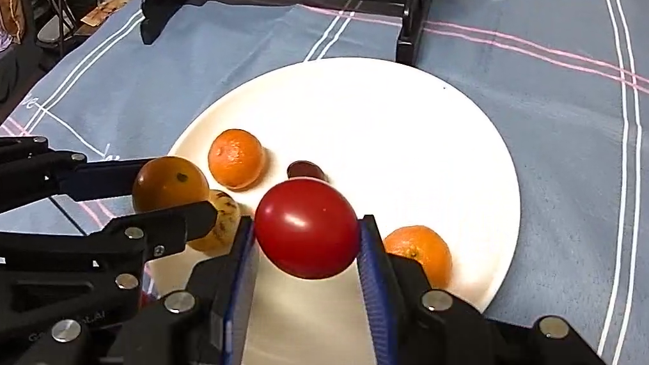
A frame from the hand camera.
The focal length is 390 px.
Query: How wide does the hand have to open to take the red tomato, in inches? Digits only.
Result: 1.2
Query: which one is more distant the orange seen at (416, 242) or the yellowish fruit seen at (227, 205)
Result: yellowish fruit
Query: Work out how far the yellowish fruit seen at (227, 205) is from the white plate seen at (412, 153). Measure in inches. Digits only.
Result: 5.5
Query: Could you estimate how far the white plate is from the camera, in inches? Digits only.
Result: 11.3
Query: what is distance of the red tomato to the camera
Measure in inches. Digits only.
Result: 4.1
